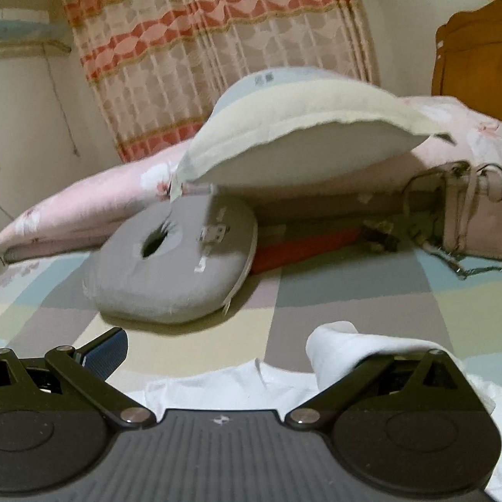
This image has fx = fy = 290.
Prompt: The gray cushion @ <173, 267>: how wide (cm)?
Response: 31.6 centimeters

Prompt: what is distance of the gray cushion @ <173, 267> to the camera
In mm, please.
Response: 444 millimeters

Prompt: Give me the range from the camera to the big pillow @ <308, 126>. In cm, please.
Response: 32.6 centimeters

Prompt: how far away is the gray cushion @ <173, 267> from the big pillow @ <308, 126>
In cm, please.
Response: 28.4 centimeters

